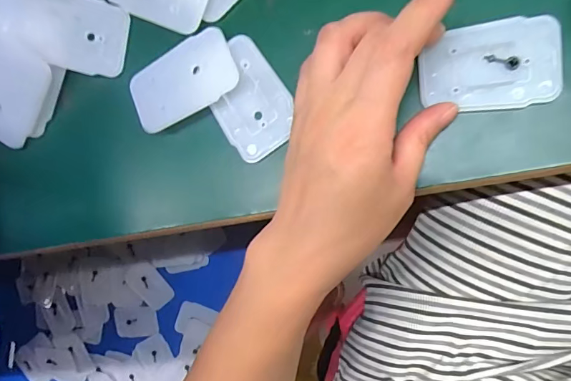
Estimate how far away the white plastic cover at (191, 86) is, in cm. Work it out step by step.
Endpoints: (134, 106), (231, 55)
Actual size ~ 6.6 cm
Apparent size = sqrt((231 - 134)**2 + (106 - 55)**2) = 110 px
Focal length ~ 410 px
Depth = focal length * actual size / apparent size = 410 * 6.6 / 110 = 24.6 cm
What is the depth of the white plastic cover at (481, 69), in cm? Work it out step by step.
Endpoints: (417, 70), (562, 60)
Actual size ~ 7.6 cm
Apparent size = sqrt((562 - 417)**2 + (70 - 60)**2) = 145 px
Depth = focal length * actual size / apparent size = 410 * 7.6 / 145 = 21.5 cm
